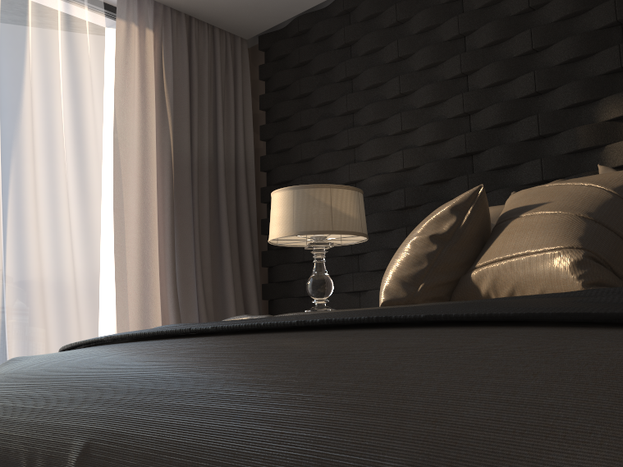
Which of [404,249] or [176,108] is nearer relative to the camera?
[404,249]

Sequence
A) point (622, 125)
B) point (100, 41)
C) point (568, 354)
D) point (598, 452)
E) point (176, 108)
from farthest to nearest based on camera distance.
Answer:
point (176, 108)
point (100, 41)
point (622, 125)
point (568, 354)
point (598, 452)

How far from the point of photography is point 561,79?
301 centimetres

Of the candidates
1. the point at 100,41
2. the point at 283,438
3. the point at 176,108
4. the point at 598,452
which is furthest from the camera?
the point at 176,108

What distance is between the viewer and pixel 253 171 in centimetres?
463

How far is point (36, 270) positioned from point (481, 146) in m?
2.15

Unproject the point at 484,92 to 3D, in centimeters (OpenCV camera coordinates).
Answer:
(81, -66, 331)

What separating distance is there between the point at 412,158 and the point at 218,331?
2.34m

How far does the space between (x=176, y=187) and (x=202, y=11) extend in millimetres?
1076

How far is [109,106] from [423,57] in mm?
1687

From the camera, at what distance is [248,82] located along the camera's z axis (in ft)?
15.5

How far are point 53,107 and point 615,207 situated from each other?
2825 mm

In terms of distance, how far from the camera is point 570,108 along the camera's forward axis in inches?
117

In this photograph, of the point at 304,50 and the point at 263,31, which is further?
the point at 263,31

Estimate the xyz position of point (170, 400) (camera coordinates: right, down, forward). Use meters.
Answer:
(-0.20, 0.24, 1.08)

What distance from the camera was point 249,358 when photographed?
3.50 feet

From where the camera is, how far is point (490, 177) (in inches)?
128

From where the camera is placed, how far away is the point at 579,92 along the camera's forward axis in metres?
2.91

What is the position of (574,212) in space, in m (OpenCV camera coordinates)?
(0.70, -0.05, 1.85)

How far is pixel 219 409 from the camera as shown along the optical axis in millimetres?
974

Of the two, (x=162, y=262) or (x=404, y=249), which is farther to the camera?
(x=162, y=262)

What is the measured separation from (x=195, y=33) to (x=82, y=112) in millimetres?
985

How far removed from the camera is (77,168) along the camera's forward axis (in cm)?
381
